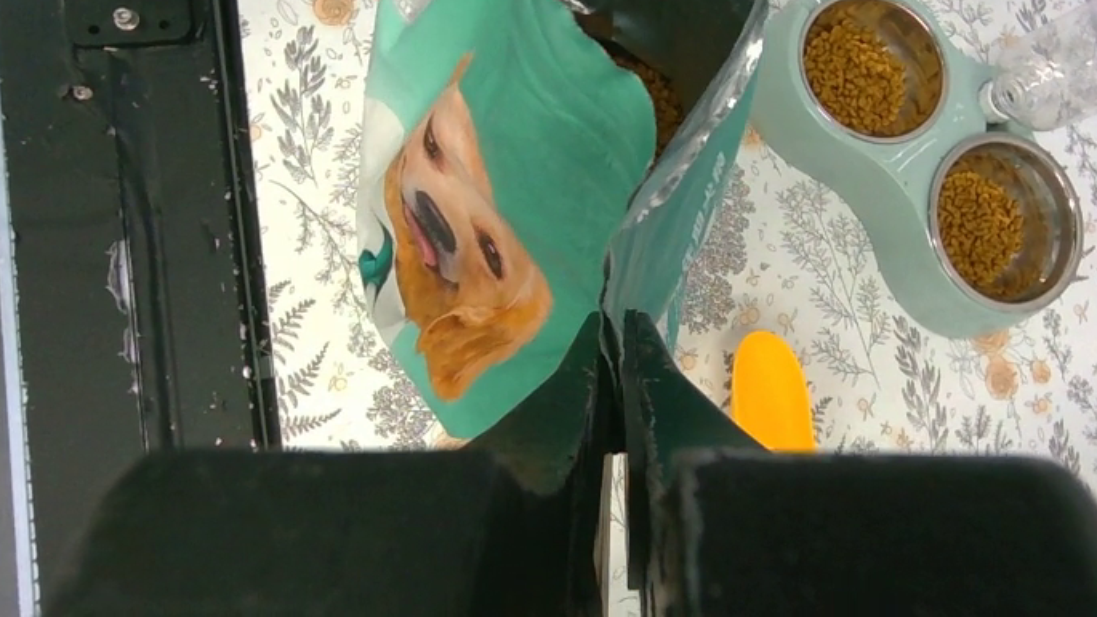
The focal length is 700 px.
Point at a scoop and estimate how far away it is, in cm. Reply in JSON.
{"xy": [769, 396], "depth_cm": 46.7}
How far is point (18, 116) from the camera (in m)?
0.42
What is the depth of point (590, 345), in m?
0.12
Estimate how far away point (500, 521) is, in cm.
3.4
